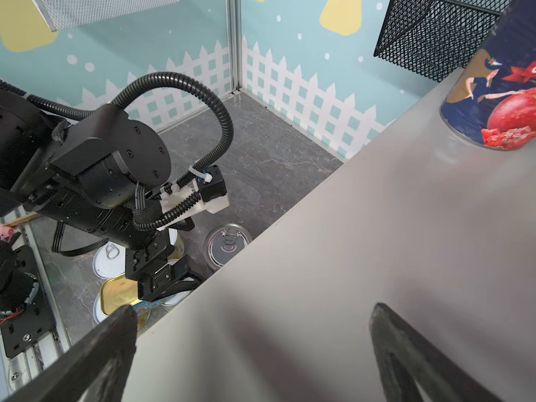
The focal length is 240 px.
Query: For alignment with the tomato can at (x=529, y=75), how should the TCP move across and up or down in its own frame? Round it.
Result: It's 19cm to the right and 8cm up.
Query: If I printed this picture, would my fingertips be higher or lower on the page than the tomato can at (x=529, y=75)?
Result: The fingertips are lower in the picture.
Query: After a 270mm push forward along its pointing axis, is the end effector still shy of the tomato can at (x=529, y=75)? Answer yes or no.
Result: no
